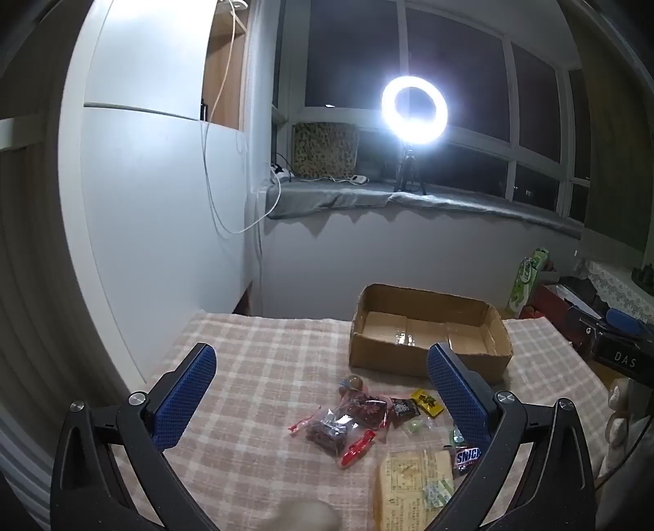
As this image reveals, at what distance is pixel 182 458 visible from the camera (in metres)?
0.194

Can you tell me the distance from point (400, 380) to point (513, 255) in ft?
2.861

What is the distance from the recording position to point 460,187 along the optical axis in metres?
1.447

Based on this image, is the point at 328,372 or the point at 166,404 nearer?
the point at 166,404

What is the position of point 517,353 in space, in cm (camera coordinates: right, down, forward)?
(37.5, 15.8, 35.6)

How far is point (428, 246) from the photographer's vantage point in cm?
83.4

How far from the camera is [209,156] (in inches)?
19.14

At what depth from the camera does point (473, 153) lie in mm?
1347

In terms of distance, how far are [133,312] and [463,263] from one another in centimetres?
99.2

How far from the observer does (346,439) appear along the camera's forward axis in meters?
0.230

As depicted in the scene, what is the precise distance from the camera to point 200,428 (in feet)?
0.782

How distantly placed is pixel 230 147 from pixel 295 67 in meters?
1.079

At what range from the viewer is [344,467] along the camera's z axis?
20.9cm

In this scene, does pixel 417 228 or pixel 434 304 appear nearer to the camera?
pixel 434 304

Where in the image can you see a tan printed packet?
[413, 486]

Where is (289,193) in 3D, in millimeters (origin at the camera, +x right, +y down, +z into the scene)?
(-107, -250, 781)

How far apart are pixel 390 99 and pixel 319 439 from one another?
972 mm
